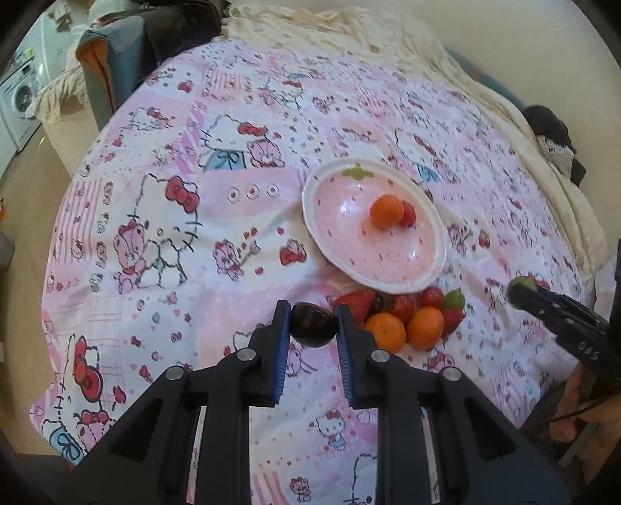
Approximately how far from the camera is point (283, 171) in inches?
10.86

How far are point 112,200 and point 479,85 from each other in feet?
4.275

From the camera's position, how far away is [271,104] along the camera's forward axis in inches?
14.15

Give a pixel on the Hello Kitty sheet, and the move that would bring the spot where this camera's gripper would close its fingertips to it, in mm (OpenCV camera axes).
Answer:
(163, 217), offset (-152, -67, 79)

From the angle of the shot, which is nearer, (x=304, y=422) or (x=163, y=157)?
(x=304, y=422)

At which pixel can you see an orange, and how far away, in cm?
(385, 211), 27.2 cm

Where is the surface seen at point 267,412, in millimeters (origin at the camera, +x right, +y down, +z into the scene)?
(-36, 133, 159)

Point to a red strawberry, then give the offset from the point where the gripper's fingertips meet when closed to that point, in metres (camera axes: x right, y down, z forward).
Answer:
[408,214], offset (0.126, -0.081, 0.164)

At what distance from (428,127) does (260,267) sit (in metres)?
0.493

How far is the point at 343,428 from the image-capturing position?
15.0cm

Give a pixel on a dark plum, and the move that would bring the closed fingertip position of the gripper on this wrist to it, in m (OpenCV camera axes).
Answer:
[313,324], offset (0.001, 0.000, -0.024)

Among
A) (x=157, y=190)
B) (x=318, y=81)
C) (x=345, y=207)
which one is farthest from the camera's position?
(x=318, y=81)

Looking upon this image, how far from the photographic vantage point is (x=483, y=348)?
0.222 meters

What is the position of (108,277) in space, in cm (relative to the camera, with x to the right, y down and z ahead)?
(-19.9, 2.7, 16.9)

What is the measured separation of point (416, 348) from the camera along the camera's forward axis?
0.214m

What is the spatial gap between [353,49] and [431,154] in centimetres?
78.1

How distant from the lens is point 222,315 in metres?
0.183

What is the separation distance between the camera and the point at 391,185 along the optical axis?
33.0 cm

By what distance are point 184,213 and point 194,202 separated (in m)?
0.016

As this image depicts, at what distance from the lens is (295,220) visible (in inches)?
10.21

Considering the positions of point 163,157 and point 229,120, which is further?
point 229,120
